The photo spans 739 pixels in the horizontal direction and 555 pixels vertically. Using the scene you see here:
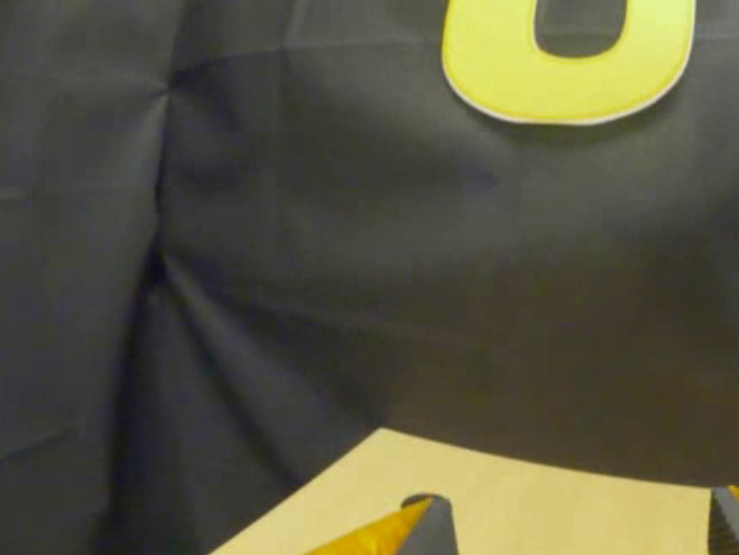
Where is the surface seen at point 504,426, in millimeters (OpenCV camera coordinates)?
(159, 213, 641)

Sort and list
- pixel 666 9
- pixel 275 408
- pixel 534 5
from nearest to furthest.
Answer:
pixel 666 9 < pixel 534 5 < pixel 275 408

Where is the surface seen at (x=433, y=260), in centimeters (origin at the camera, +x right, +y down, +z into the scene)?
(7.6, -2.3, 65.3)

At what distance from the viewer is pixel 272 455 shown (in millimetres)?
867

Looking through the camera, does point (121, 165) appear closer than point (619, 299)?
No

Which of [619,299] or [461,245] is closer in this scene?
[619,299]

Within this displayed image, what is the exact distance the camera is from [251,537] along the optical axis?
52.3 cm

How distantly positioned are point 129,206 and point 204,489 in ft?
1.948

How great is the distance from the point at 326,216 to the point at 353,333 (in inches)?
7.01

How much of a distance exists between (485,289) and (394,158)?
21.6 cm

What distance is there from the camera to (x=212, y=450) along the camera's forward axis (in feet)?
3.077

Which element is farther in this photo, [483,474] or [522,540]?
[483,474]

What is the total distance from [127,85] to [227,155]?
0.257 m

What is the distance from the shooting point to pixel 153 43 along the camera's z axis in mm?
841

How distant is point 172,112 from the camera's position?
0.887 meters

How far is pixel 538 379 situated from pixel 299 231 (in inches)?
15.31

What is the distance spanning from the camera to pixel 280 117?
29.73 inches

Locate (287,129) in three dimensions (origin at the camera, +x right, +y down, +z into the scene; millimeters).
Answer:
(-129, -231, 750)

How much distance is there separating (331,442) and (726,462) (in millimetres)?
554

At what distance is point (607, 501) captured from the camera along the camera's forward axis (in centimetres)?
54.2

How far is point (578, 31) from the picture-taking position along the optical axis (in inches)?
20.94

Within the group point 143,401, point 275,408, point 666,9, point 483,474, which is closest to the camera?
point 666,9

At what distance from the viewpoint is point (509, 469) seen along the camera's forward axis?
0.635 m
